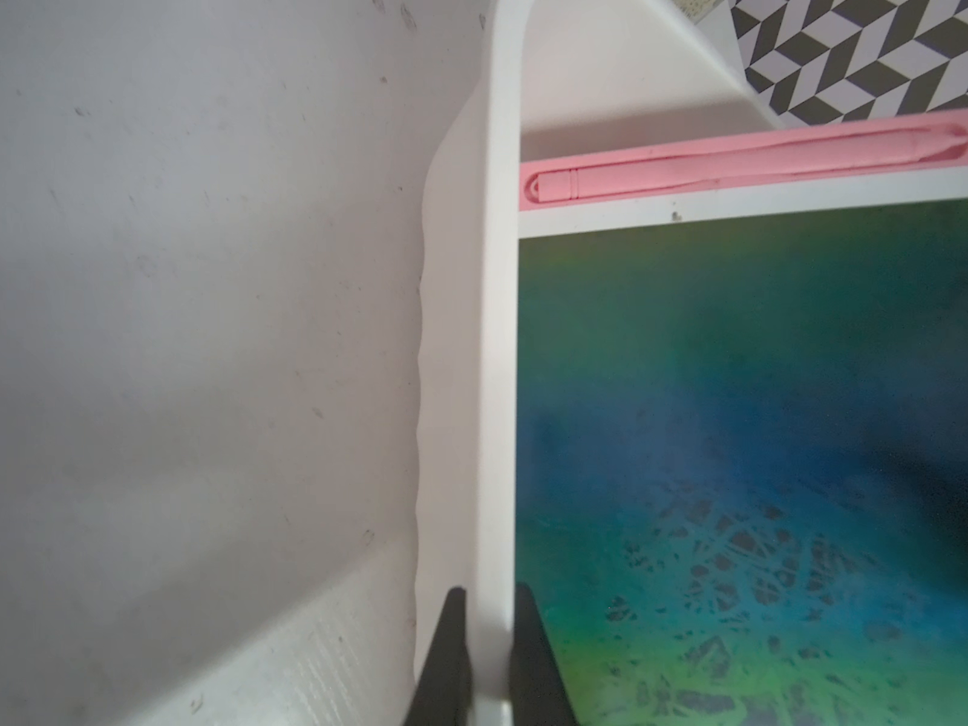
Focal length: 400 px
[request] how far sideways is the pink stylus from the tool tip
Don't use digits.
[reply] right by eleven centimetres
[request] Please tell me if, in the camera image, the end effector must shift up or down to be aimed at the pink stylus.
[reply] up
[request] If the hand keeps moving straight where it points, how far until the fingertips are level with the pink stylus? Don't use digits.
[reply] six centimetres
